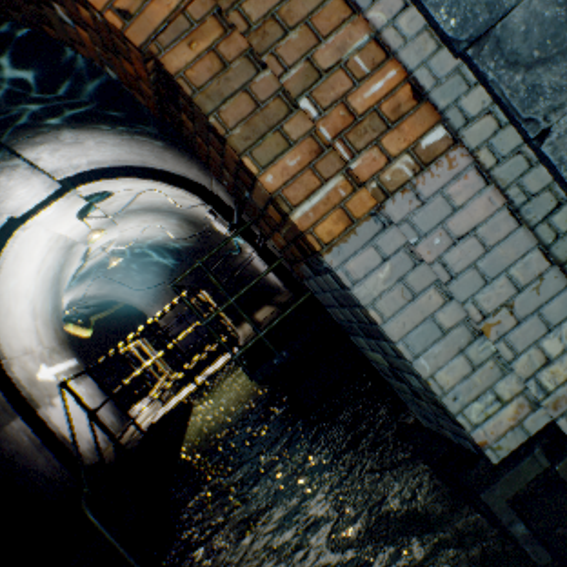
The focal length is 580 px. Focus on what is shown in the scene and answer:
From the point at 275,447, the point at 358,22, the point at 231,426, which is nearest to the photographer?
the point at 358,22

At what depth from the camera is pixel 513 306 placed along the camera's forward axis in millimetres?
2018

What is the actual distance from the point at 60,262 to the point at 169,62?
12.3 meters

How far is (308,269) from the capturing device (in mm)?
2716

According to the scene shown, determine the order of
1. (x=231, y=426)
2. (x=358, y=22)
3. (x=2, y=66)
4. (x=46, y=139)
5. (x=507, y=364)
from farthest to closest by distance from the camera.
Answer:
(x=231, y=426) → (x=46, y=139) → (x=2, y=66) → (x=507, y=364) → (x=358, y=22)

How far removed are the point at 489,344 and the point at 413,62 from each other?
1.11m

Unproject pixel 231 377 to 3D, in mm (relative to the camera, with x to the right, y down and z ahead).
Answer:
(-1259, 2440, 16026)

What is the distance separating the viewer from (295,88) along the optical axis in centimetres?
200

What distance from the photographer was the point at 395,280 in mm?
2215

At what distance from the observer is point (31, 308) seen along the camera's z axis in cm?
1231

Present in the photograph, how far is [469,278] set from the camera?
2025mm

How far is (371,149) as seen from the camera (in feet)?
6.55

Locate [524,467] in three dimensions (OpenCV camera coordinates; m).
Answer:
(0.93, 0.70, 2.16)

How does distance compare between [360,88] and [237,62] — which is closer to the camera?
[360,88]

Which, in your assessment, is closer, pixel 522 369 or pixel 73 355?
pixel 522 369

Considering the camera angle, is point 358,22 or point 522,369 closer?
point 358,22

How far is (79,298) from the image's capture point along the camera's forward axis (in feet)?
66.6

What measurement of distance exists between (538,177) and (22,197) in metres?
8.40

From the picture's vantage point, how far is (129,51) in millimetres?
2334

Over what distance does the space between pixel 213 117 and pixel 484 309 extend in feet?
4.04

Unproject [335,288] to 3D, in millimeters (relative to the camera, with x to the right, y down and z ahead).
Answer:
(236, 13, 2489)

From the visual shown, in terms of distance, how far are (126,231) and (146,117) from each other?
31.5 ft

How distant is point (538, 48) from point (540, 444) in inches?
57.0
